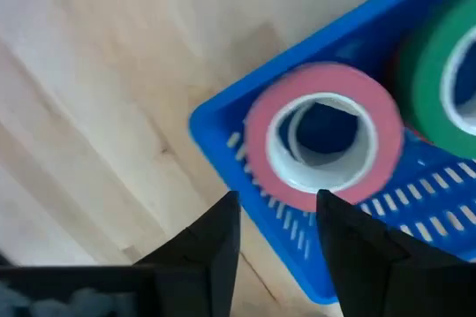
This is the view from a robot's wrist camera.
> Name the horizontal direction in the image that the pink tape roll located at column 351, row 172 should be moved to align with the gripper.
Left.
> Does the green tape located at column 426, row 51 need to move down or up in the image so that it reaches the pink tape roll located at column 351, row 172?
Down.
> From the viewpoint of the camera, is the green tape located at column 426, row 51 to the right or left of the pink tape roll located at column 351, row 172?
Right.
